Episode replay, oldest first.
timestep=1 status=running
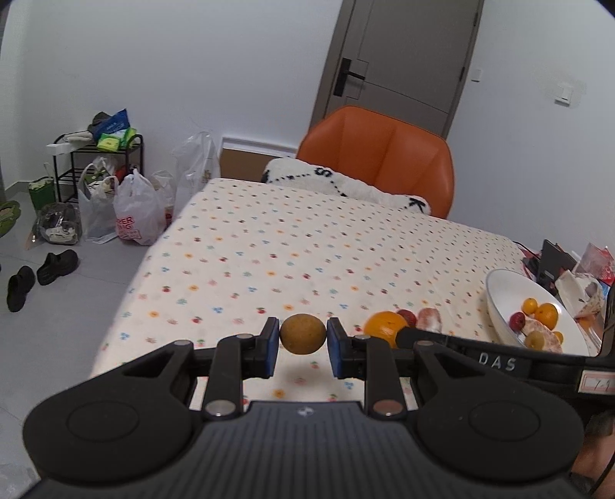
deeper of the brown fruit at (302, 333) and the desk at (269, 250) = The desk
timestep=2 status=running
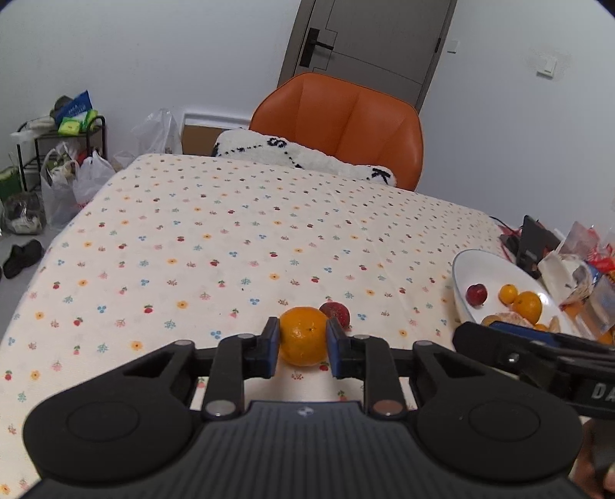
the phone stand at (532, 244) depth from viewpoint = 414 millimeters
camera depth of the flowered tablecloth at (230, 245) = 263 millimeters
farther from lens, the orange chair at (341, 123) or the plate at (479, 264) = The orange chair
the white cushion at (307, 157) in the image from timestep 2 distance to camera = 696 millimeters
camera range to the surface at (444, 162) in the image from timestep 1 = 737 millimeters
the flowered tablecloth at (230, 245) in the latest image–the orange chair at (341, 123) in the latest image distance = 641 millimeters
